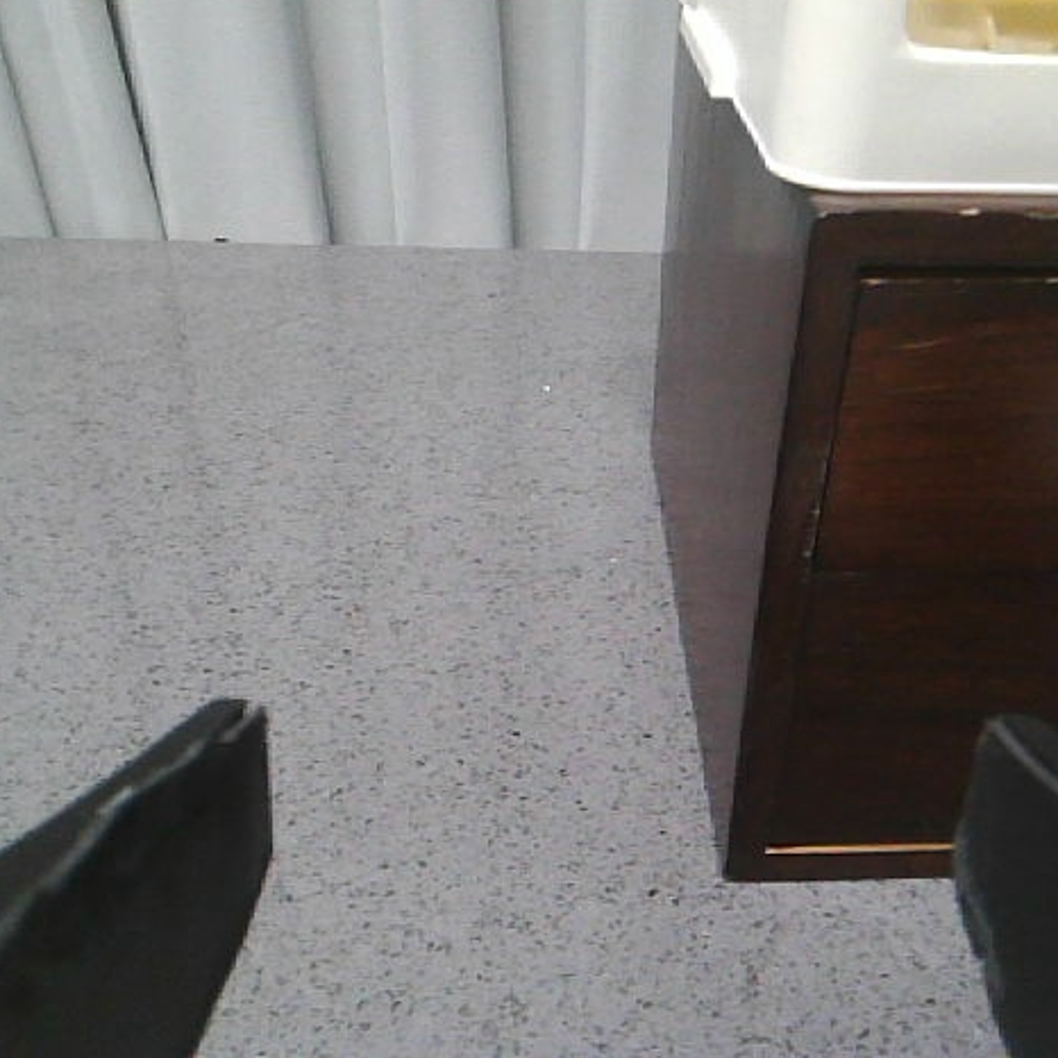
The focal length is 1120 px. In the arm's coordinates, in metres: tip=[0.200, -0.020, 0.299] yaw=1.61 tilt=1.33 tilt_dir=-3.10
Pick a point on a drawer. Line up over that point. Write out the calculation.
Drawer: pixel (966, 421)
Going straight down, the gripper lands: below the image
Error right in the image ~ 0.081 m
Error up in the image ~ 0.140 m
Image right, in the arm's axes = (cos(yaw), sin(yaw)) = (cos(1.61), sin(1.61)) = (-0.039, 0.999)
Image up, in the arm's axes = (-sin(yaw), cos(yaw)) = (-0.999, -0.039)
Move = error right * image right + error up * image up = 0.081 * (-0.039, 0.999) + 0.140 * (-0.999, -0.039) = (-0.143, 0.075) m
Target = tip + move = (0.200, -0.020) + (-0.143, 0.075) = (0.057, 0.055) m
Distance to move = sqrt((-0.143)**2 + 0.075**2) = 0.161 m
Already lined up (within 0.02 m)? 0.161 >= 0.02, so no
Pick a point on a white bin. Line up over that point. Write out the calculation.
White bin: pixel (991, 105)
Going straight down, the gripper lands: below the image
Error right in the image ~ 0.074 m
Error up in the image ~ 0.152 m
Image right, in the arm's axes = (cos(yaw), sin(yaw)) = (cos(1.61), sin(1.61)) = (-0.039, 0.999)
Image up, in the arm's axes = (-sin(yaw), cos(yaw)) = (-0.999, -0.039)
Move = error right * image right + error up * image up = 0.074 * (-0.039, 0.999) + 0.152 * (-0.999, -0.039) = (-0.155, 0.068) m
Target = tip + move = (0.200, -0.020) + (-0.155, 0.068) = (0.045, 0.048) m
Distance to move = sqrt((-0.155)**2 + 0.068**2) = 0.169 m
Already lined up (within 0.02 m)? 0.169 >= 0.02, so no
